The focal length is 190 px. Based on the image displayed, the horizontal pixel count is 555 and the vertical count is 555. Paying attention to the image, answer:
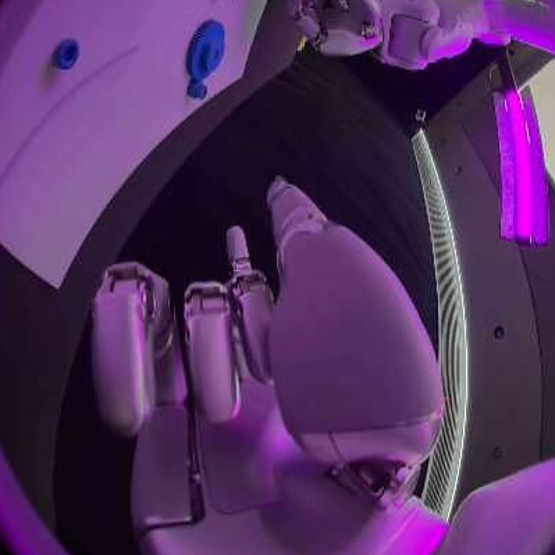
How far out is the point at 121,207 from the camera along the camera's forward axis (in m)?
0.179

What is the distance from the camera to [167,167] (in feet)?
0.810

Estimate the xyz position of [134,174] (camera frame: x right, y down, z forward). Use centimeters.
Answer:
(-17.4, -9.5, 17.6)

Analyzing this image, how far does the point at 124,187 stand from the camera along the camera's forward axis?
0.167m

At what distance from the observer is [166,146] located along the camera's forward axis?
0.701 feet

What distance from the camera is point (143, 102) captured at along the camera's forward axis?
0.122 meters

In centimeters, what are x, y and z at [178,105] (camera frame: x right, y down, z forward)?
(-12.5, -16.7, 17.5)

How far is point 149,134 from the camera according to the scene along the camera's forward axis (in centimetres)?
15.7

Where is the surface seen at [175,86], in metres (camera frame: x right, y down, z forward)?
(-0.117, -0.168, 0.151)

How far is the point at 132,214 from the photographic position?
0.694ft

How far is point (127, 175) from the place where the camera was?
15.8 centimetres

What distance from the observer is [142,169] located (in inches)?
7.38
